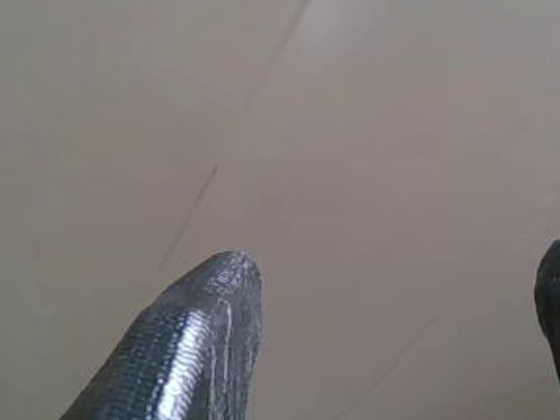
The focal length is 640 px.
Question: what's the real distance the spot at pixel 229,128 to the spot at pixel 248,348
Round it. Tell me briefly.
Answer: Around 36 centimeters.

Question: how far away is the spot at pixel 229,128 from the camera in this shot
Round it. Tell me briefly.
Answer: 44 centimeters or so.

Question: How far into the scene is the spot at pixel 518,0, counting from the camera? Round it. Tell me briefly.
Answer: Looks like 36 centimeters.

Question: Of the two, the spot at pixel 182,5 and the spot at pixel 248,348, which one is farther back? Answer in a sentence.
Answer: The spot at pixel 182,5, it's more distant.

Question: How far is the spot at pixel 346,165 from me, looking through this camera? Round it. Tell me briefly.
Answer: Around 44 centimeters.

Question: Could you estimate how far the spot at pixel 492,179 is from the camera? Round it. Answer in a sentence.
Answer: The depth is 42 centimeters.

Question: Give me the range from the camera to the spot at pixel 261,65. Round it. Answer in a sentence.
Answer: That's 41 centimeters.

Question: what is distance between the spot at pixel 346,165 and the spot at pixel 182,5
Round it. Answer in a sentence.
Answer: My estimate is 15 centimeters.

